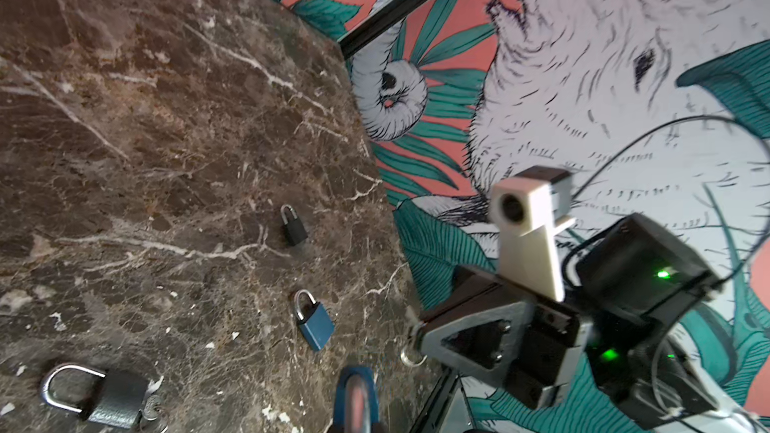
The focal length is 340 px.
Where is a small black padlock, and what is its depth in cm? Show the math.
Position in the image: (292, 227)
Endpoints: (281, 206), (300, 243)
Size in the image = √((300 - 281)² + (243 - 206)²) = 42 px
True size ≈ 5.2 cm
Distance from the camera = focal length × true size / size in the image = 340 × 5.2 / 42 = 42.1 cm
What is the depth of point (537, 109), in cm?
63.5
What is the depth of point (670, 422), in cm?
27.1
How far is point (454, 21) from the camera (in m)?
0.685
